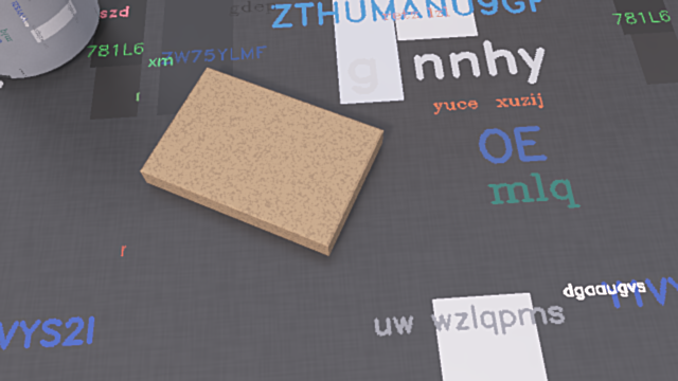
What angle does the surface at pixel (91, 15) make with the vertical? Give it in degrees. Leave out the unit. 0
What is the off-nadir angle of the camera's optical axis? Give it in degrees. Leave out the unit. 27
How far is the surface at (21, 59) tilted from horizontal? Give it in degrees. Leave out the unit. 90
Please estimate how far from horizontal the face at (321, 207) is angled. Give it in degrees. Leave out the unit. 0
